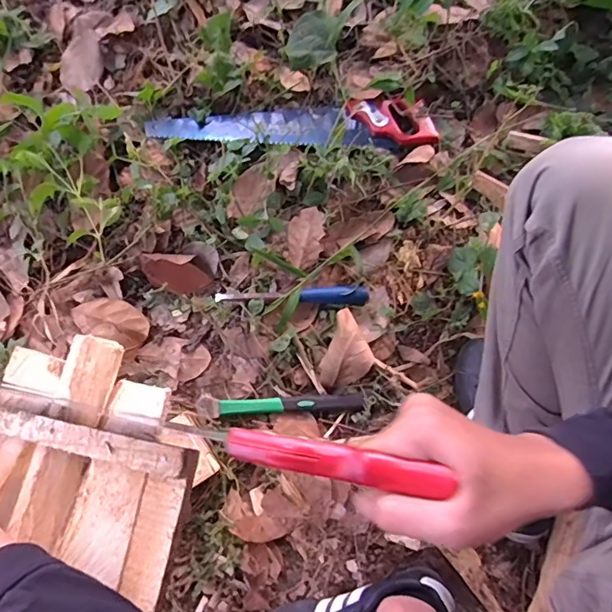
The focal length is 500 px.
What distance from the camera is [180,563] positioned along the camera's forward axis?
2.218ft

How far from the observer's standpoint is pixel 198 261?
762mm

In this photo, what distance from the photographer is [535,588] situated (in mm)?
662

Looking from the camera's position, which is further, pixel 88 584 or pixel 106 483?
pixel 106 483

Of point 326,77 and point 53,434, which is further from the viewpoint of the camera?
point 326,77

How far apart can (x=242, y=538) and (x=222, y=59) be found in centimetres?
72.9

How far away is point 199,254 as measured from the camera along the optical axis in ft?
2.48

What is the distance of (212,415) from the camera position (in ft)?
2.34

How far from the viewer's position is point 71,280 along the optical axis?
2.469 feet

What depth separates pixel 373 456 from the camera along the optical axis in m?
0.29

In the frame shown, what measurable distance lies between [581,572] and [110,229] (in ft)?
2.41

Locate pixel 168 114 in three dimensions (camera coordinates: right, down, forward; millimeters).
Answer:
(-221, -308, 800)

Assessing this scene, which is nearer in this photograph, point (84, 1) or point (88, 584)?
point (88, 584)

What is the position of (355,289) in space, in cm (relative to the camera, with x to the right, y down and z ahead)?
(7.6, -2.4, 75.4)

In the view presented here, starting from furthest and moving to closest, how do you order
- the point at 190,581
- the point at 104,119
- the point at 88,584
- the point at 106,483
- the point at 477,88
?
the point at 477,88, the point at 104,119, the point at 190,581, the point at 106,483, the point at 88,584

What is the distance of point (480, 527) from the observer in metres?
0.26

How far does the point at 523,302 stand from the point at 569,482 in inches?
9.01

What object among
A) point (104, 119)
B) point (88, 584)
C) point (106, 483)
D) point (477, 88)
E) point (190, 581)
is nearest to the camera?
point (88, 584)

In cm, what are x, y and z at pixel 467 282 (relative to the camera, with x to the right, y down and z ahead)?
(21.9, -3.3, 67.7)

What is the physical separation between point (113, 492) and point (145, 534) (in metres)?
0.04

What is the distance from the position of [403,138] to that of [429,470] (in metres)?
0.66

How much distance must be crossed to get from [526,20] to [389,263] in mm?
474

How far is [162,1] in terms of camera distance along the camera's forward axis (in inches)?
32.00
